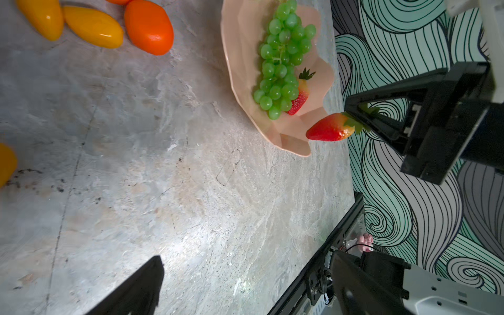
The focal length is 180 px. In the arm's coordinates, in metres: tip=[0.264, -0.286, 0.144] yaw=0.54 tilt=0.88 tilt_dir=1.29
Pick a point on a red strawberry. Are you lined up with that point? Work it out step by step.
Red strawberry: pixel (329, 129)
Where the gripper would land, going straight down: (167, 218)
Gap right in the image ≈ 0.150 m
Gap up in the image ≈ 0.096 m
Image right, in the arm's axes = (cos(yaw), sin(yaw)) = (cos(0.54), sin(0.54)) = (0.858, 0.514)
Image up, in the arm's axes = (-sin(yaw), cos(yaw)) = (-0.514, 0.858)
Move = gap right × image right + gap up × image up = 0.150 × (0.858, 0.514) + 0.096 × (-0.514, 0.858) = (0.079, 0.159) m
New position = tip + move = (0.264, -0.286) + (0.079, 0.159) = (0.343, -0.127) m
Distance to move = √(0.079² + 0.159²) = 0.178 m
Lined up (within 0.02 m)? 0.178 ≥ 0.02, so no
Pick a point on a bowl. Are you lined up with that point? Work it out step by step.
Bowl: pixel (247, 15)
Where the gripper would land, going straight down: (167, 218)
Gap right in the image ≈ 0.088 m
Gap up in the image ≈ 0.254 m
Image right, in the arm's axes = (cos(yaw), sin(yaw)) = (cos(0.54), sin(0.54)) = (0.858, 0.514)
Image up, in the arm's axes = (-sin(yaw), cos(yaw)) = (-0.514, 0.858)
Move = gap right × image right + gap up × image up = 0.088 × (0.858, 0.514) + 0.254 × (-0.514, 0.858) = (-0.055, 0.263) m
New position = tip + move = (0.264, -0.286) + (-0.055, 0.263) = (0.209, -0.023) m
Distance to move = √((-0.055)² + 0.263²) = 0.269 m
Lined up (within 0.02 m)? 0.269 ≥ 0.02, so no
